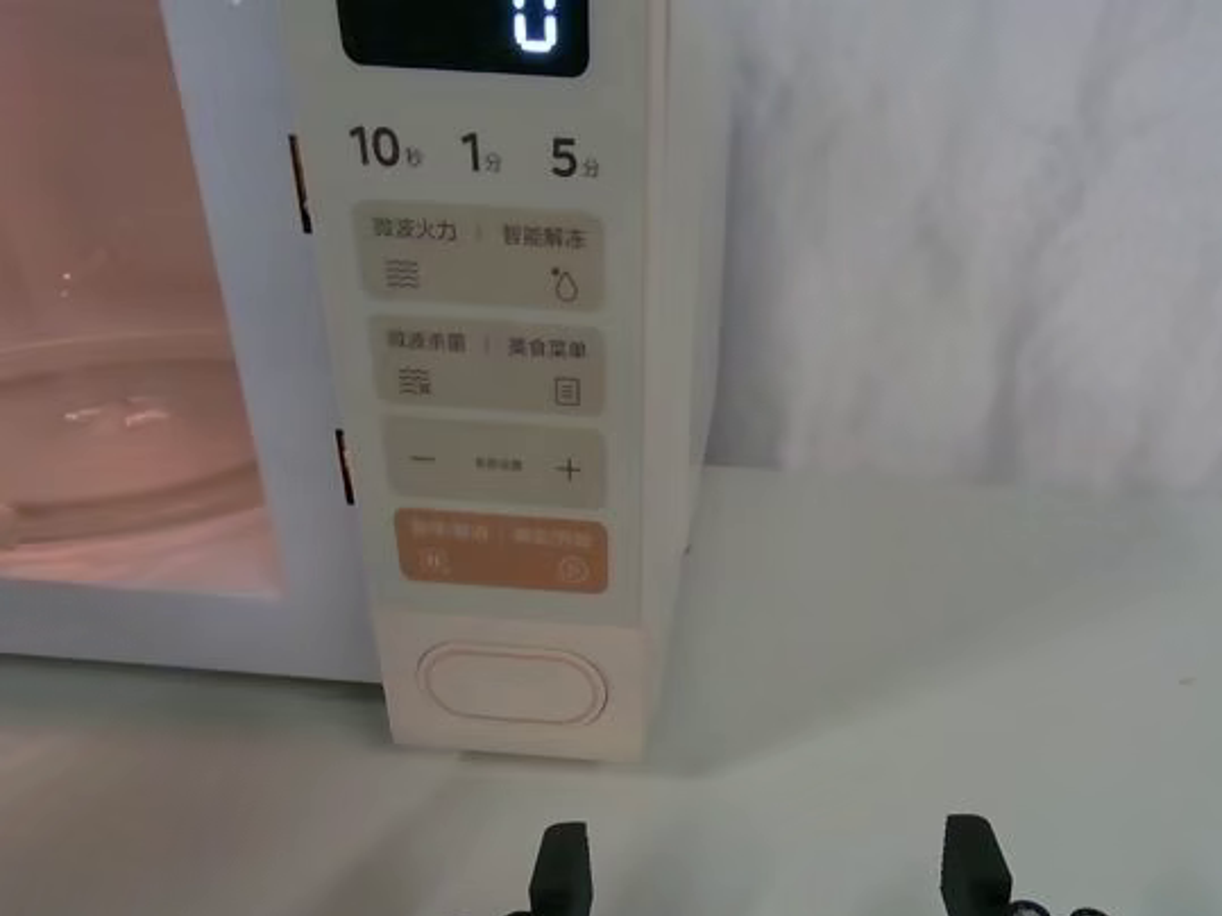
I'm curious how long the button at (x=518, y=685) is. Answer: 5.6 centimeters
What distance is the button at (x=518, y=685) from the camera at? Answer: 26.5 centimeters
